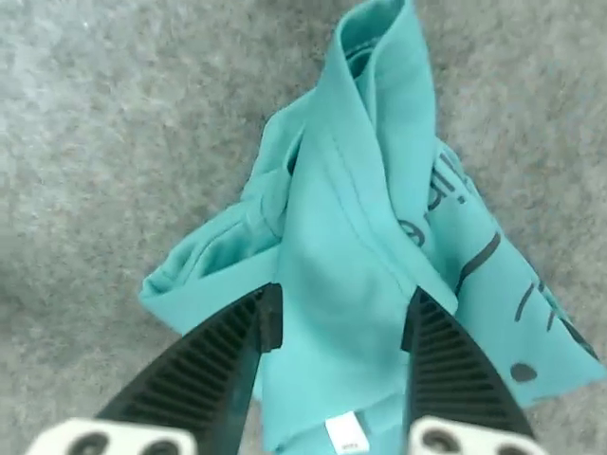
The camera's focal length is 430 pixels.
Could you figure out which of the surface at 508,139 and the surface at 434,325 is farther away? the surface at 508,139
Let me know the depth of the surface at 187,228. 0.188 meters
Along the viewing direction, how far away is the surface at 524,136? 0.177 meters
Give me the depth of the surface at 68,148. 0.177 meters
Which sits in front relative to the camera, the surface at 152,396 or the surface at 571,74? the surface at 152,396
